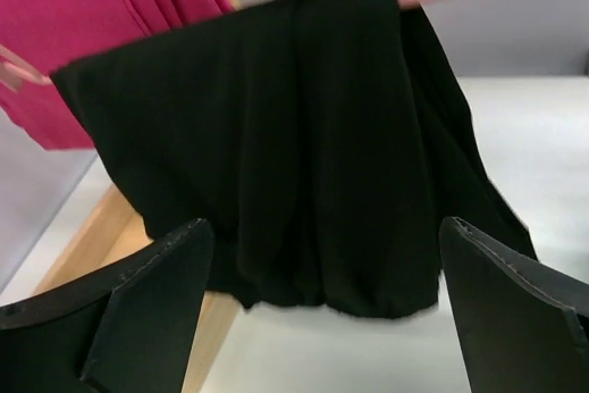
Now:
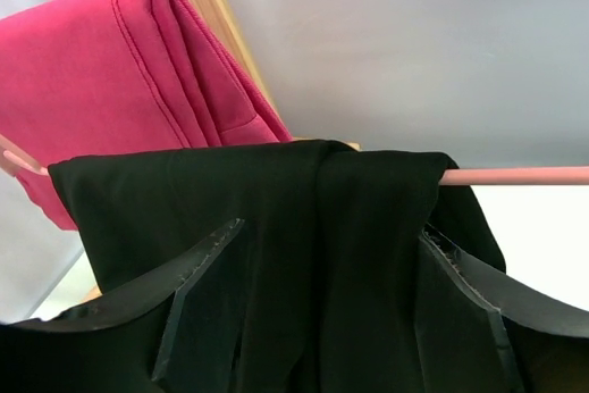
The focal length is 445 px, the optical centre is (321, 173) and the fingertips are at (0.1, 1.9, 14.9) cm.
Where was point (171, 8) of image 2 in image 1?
out of view
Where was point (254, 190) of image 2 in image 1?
[238, 46]
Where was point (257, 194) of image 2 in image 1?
[241, 50]
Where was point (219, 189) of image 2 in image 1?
[210, 51]
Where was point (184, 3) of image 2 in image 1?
out of view
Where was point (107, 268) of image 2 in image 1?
[115, 158]
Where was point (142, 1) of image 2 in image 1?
out of view
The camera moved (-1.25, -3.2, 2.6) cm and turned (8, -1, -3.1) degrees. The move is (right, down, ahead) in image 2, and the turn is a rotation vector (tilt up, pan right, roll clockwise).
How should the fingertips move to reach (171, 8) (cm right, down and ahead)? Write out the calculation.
In image 1: out of view, so can't triangulate
Estimated depth ≈ 32.7 cm
Right of the camera = (x - centre x) * depth / focal length = (171 - 321) * 32.7 / 445 = -11.0 cm
Down from the camera = (y - centre y) * depth / focal length = (8 - 173) * 32.7 / 445 = -12.1 cm
Offset = (right, down, depth) - fingertips = (-11.0, -12.1, 32.7) - (0.1, 1.9, 14.9) = (-11.1, -14.0, 17.8) cm
Between the fingers? no
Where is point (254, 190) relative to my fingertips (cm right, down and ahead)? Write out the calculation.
In image 1: (238, 46)
Lens distortion: small
Without the rotation = (238, 46) rotated by (-8, 1, 3.1) degrees = (253, 107)
Parallax in y = 107 - 190 = -83 px
Pixels from centre = 107 - 173 = -66 px
Depth = (focal length * move down - pixels from centre * move ahead) / parallax = (445 * (-3.2) - (-66) * 2.6) / (-83) = (-1424 - (-171.6)) / (-83) = -1252.4 / (-83) = 15.1 cm
Right of the camera = (x - centre x) * depth / focal length = (254 - 321) * 15.1 / 445 = -2.3 cm
Down from the camera = (y - centre y) * depth / focal length = (190 - 173) * 15.1 / 445 = 0.6 cm
Offset = (right, down, depth) - fingertips = (-2.3, 0.6, 15.1) - (0.1, 1.9, 14.9) = (-2.4, -1.3, 0.2) cm
Between the fingers? maybe
